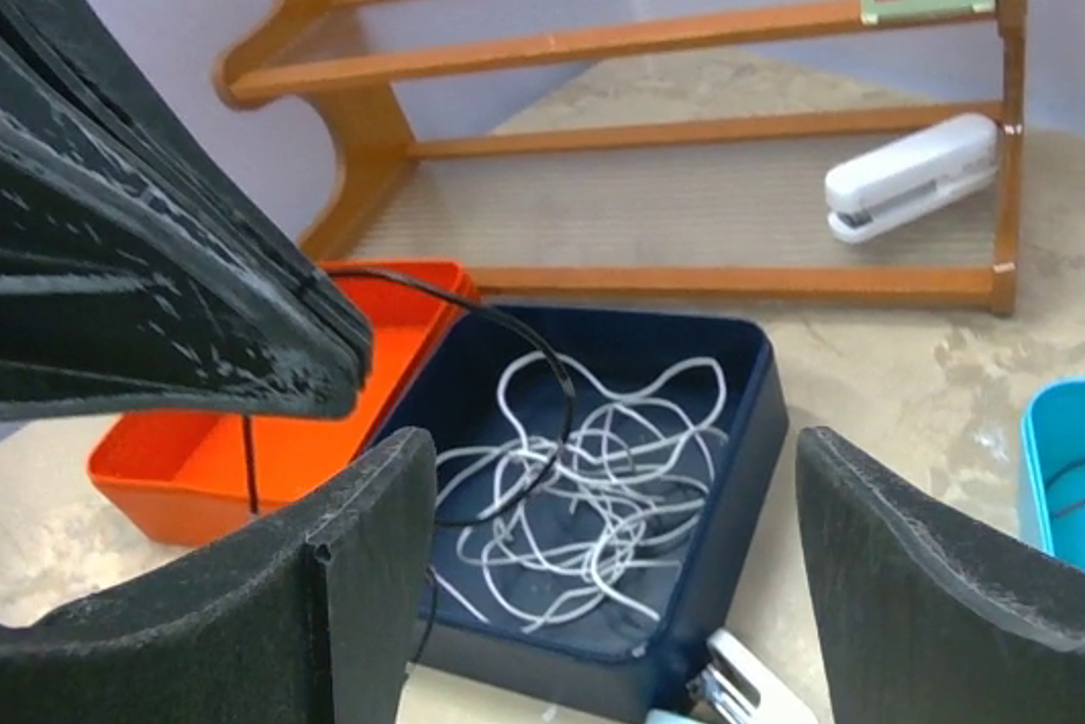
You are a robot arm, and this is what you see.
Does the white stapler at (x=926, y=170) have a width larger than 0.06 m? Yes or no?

No.

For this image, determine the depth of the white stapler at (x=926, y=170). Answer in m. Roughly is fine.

Around 0.49 m.

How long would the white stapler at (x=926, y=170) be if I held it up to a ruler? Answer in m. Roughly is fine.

Around 0.10 m.

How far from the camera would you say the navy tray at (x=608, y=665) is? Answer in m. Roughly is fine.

Around 0.33 m.

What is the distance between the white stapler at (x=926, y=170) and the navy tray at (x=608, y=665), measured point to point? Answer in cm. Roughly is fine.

Around 32 cm.

